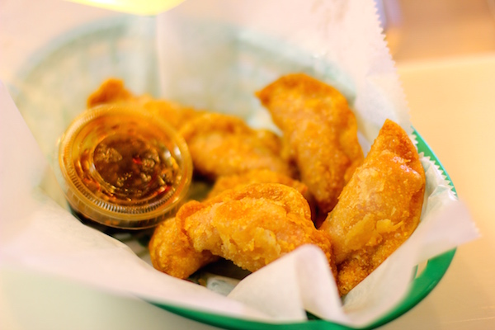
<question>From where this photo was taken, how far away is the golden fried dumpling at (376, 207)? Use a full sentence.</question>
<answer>In camera coordinates, the golden fried dumpling at (376, 207) has a depth of 30.9 cm.</answer>
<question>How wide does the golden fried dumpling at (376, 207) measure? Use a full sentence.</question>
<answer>The true width of the golden fried dumpling at (376, 207) is 3.6 cm.</answer>
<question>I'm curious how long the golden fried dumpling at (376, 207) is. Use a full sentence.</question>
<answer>Lengthwise, the golden fried dumpling at (376, 207) comes in at around 7.6 cm.</answer>
